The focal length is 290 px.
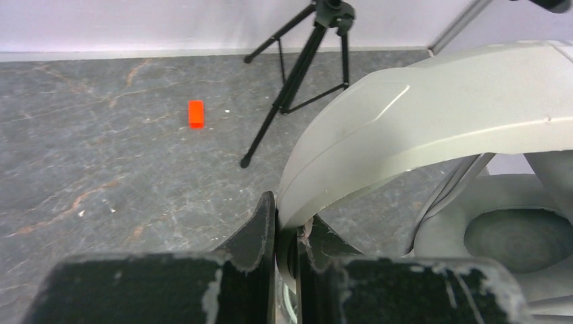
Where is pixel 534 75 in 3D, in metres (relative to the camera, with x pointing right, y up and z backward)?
(0.058, 0.021, -0.068)

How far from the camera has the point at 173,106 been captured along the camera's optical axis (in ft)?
1.972

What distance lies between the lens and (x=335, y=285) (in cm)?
3.2

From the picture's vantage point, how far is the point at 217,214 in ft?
1.794

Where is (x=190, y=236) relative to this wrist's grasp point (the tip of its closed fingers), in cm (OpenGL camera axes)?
(-17.8, -11.4, -37.3)

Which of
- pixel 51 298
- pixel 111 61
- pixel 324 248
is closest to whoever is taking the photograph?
pixel 51 298

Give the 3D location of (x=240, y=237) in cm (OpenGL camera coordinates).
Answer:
(-1.6, -2.4, -9.2)

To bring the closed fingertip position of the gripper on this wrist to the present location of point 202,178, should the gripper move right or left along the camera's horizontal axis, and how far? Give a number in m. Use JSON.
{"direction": "left", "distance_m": 0.169}

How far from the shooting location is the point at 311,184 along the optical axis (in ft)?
0.301

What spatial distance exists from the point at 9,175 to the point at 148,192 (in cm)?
21.8

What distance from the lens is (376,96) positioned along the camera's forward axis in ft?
0.283

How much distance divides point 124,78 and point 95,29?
102 mm

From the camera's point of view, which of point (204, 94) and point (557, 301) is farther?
point (204, 94)

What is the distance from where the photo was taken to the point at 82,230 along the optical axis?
0.482 metres

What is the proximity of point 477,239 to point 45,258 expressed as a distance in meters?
0.583

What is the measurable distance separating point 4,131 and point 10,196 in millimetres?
122

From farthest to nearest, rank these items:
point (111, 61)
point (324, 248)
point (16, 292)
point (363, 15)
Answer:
1. point (363, 15)
2. point (111, 61)
3. point (16, 292)
4. point (324, 248)

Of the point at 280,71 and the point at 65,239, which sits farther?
the point at 280,71

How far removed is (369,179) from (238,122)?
0.569 meters

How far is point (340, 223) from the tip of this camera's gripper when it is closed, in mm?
477

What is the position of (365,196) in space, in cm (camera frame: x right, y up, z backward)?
(16.4, -7.5, -64.2)

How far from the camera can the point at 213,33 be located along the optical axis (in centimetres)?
65.0

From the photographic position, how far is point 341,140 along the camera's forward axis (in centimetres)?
8.7

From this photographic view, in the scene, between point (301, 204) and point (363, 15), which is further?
point (363, 15)

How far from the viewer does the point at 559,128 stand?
0.063 m

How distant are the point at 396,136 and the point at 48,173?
61.6 cm

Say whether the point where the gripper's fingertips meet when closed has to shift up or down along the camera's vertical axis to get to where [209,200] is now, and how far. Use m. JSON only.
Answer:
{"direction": "down", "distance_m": 0.053}
